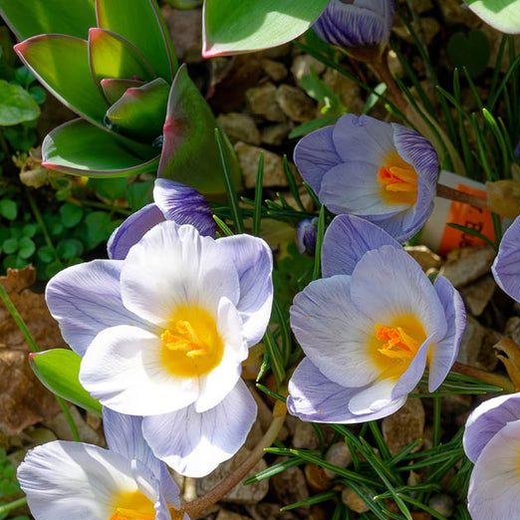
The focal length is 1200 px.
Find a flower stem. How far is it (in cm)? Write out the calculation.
Position in the image: (237, 471)
Edge pixels: (191, 517), (285, 408)
Apparent size = √((285 − 191)² + (517 − 408)²) = 144 px
True size ≈ 3.5 cm
Depth = focal length × true size ÷ apparent size = 1200 × 3.5 ÷ 144 = 29.2 cm
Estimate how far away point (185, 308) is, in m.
0.279
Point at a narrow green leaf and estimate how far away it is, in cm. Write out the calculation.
Position in the image: (94, 151)
Edge pixels: (43, 143), (156, 162)
Apparent size = √((156 − 43)² + (162 − 143)²) = 115 px
True size ≈ 3.0 cm
Depth = focal length × true size ÷ apparent size = 1200 × 3.0 ÷ 115 = 31.3 cm
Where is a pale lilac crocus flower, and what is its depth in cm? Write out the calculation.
Position in the image: (171, 338)
Edge pixels: (145, 234), (207, 473)
Apparent size = √((207 − 145)² + (473 − 234)²) = 247 px
True size ≈ 5.6 cm
Depth = focal length × true size ÷ apparent size = 1200 × 5.6 ÷ 247 = 27.2 cm
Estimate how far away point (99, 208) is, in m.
0.375
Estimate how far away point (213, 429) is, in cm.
26.9
